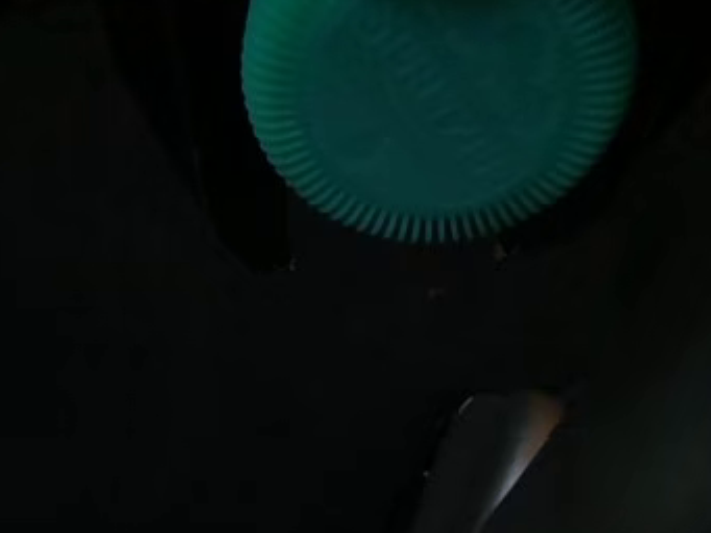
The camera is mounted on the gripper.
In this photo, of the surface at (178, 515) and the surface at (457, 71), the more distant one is the surface at (178, 515).
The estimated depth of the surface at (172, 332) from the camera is 62.3 centimeters.
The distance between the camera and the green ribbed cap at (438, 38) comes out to 7.0 centimeters.
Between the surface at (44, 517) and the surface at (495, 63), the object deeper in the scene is the surface at (44, 517).
